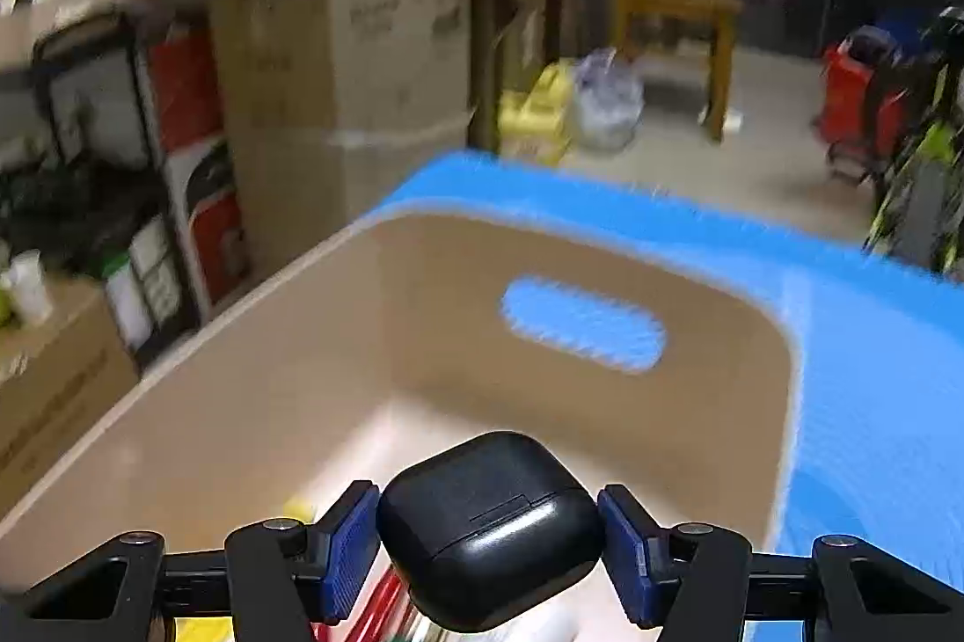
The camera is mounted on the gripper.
width (the black earbud case at x=489, y=540)	4 centimeters.
measured depth of the black earbud case at x=489, y=540	12 centimeters.
viewer distance to the bin at x=284, y=366	28 centimeters.
